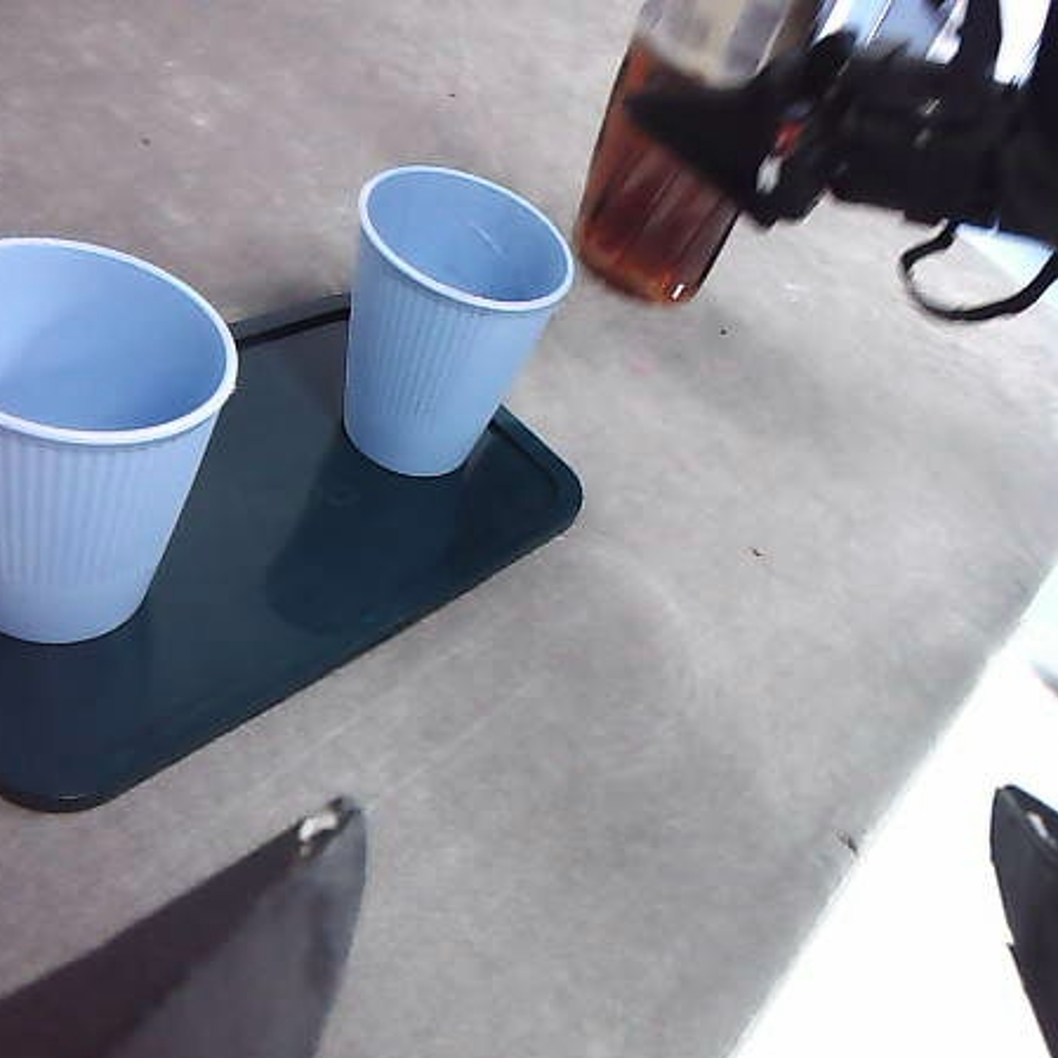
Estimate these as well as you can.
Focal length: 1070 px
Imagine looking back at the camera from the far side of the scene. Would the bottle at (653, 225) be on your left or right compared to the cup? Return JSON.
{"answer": "left"}
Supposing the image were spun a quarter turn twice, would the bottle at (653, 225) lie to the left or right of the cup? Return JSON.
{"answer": "left"}
